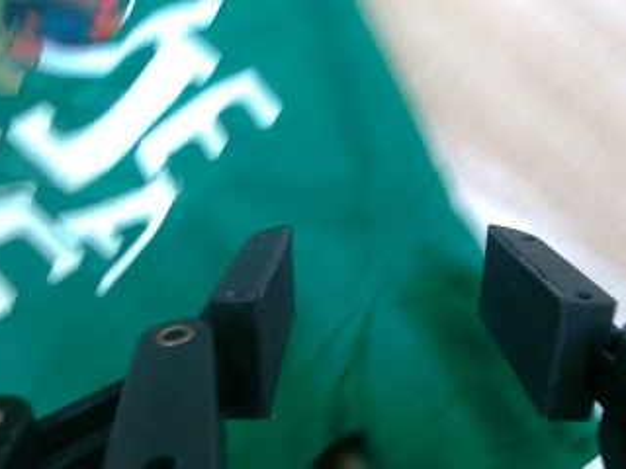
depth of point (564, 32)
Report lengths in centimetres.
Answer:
Point (564, 32) sits about 15 cm away.
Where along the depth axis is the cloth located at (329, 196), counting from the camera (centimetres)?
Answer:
Estimated at 13 cm.
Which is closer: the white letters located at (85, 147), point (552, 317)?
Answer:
It looks like point (552, 317) is nearer.
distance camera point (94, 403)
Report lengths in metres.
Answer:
0.07 m or so.
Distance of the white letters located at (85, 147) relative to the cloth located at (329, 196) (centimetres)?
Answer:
10 cm
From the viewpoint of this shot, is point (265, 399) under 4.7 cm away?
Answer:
No.
